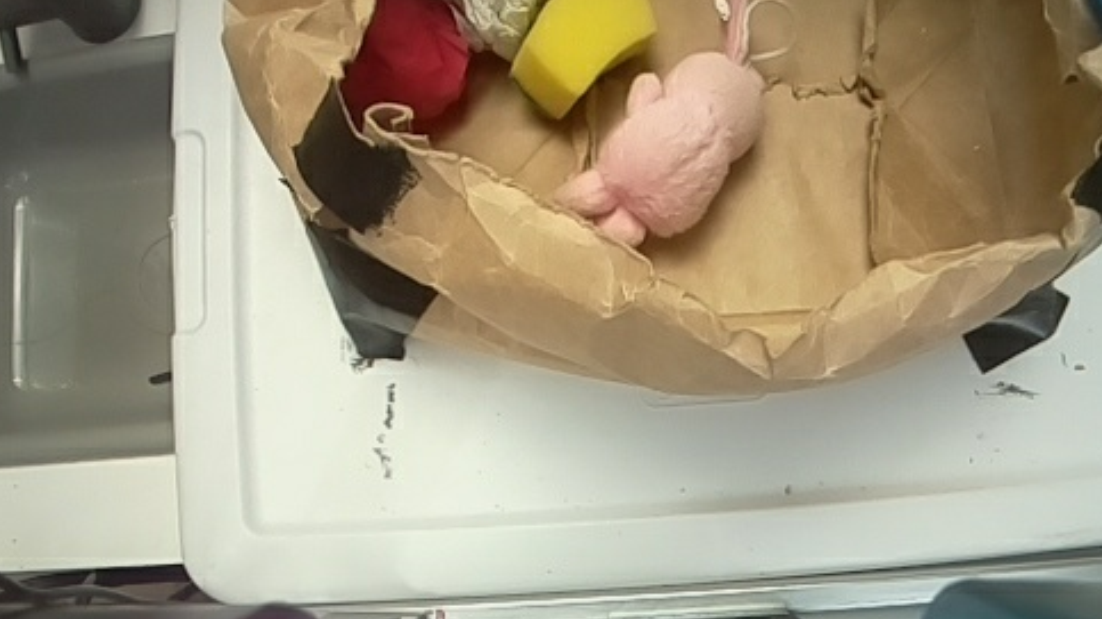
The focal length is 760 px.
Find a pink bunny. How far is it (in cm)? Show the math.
Location: (685, 147)
Endpoints: (633, 82), (741, 158)
Size in the image = √((741 - 633)² + (158 - 82)²) = 132 px
Actual size ≈ 4.4 cm
Distance = focal length × actual size / size in the image = 760 × 4.4 / 132 = 25.3 cm
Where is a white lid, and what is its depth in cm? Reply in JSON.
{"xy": [710, 469], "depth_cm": 28.0}
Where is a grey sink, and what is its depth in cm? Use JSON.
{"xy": [26, 284], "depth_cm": 33.7}
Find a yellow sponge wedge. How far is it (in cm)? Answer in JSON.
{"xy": [578, 19], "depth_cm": 24.9}
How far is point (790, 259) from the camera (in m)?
0.276
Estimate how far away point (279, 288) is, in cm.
29.2
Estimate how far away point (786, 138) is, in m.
0.281
